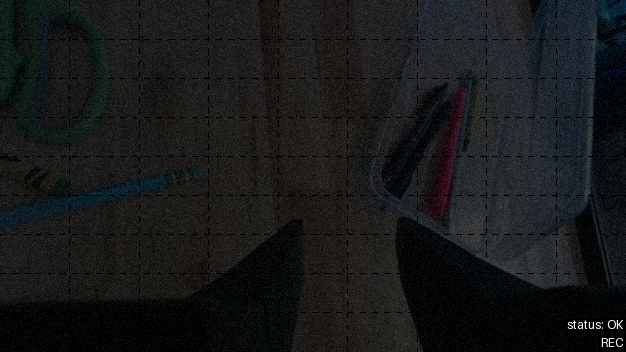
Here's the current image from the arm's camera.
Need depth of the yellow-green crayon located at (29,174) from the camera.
~14.4 cm
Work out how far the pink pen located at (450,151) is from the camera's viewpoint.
~29.1 cm
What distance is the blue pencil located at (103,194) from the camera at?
~15.8 cm
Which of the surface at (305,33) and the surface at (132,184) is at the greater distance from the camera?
the surface at (305,33)
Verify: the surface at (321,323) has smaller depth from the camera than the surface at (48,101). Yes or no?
no
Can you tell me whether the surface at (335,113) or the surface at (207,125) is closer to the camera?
the surface at (207,125)
